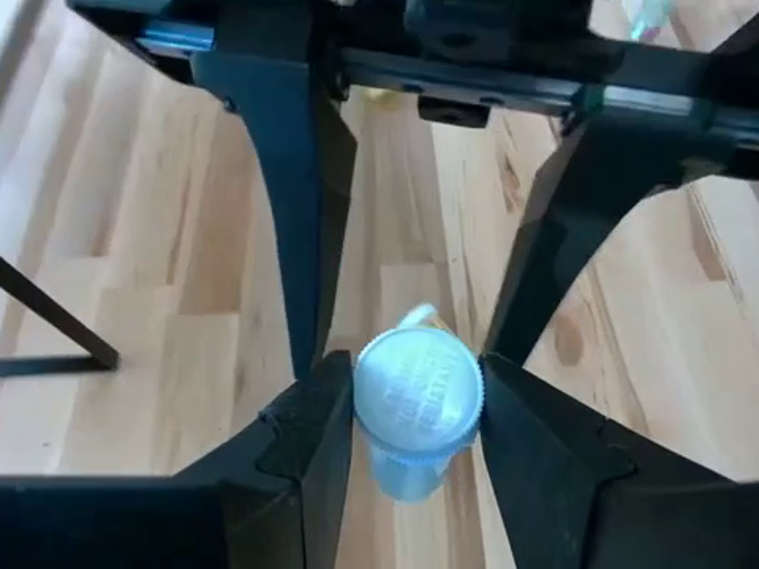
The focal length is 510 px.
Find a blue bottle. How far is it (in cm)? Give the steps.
Pixel: (415, 406)
Endpoints: (364, 348), (456, 455)
Size in pixels = √((456 - 364)² + (455 - 348)²) = 141 px
Real size ≈ 2.5 cm
Distance from the camera = focal length × real size / size in pixels = 510 × 2.5 / 141 = 9.0 cm
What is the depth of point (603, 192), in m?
0.113
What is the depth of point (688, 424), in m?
0.277
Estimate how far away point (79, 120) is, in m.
0.384
